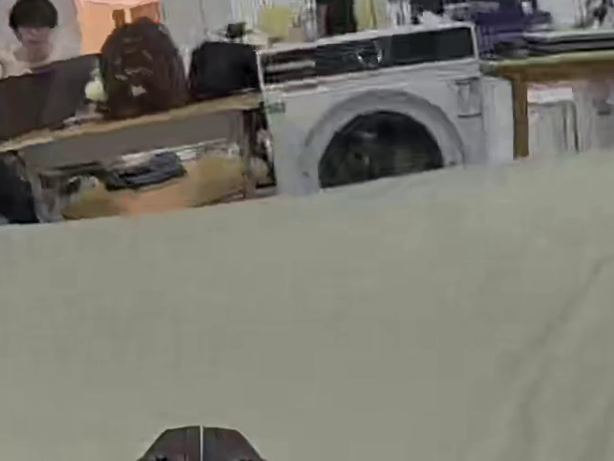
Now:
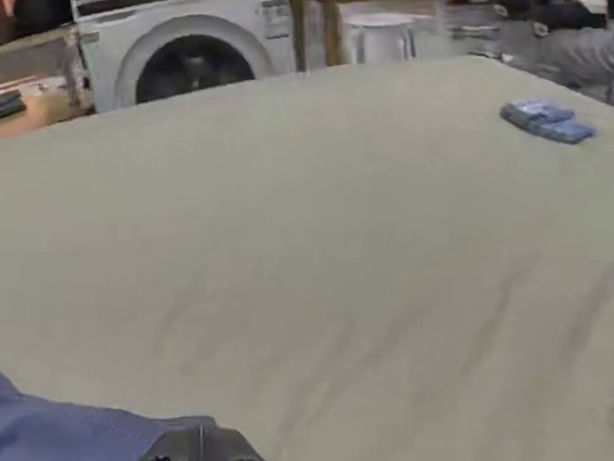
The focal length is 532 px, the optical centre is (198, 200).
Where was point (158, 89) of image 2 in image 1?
[334, 163]
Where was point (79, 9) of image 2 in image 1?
[265, 77]
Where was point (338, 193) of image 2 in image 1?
out of view
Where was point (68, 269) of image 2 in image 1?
[363, 397]
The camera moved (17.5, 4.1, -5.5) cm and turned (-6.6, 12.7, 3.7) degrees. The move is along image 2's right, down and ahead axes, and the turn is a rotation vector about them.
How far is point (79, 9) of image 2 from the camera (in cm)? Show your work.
Match in image 1: (265, 77)
Lens distortion: too large to triangulate
Depth by eye ≈ 138.3 cm
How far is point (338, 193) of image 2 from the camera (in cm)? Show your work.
Match in image 1: out of view, so can't triangulate
Depth by eye ≈ 55.2 cm
